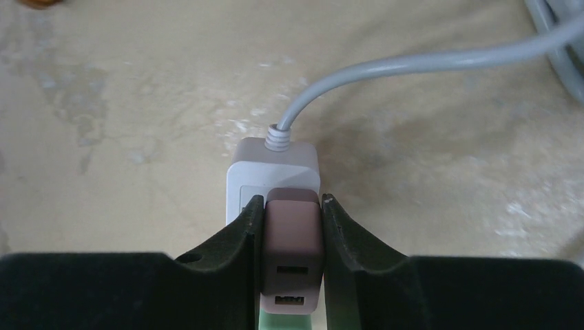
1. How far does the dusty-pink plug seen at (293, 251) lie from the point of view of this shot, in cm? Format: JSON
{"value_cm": 11.1}
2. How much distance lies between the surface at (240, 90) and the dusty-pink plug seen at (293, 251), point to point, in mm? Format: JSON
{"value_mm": 144}
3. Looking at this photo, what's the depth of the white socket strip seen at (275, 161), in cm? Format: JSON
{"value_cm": 14.6}
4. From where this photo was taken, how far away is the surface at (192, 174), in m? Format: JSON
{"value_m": 0.254}
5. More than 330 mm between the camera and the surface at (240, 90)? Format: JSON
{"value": false}
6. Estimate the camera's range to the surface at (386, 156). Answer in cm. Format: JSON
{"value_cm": 18.8}
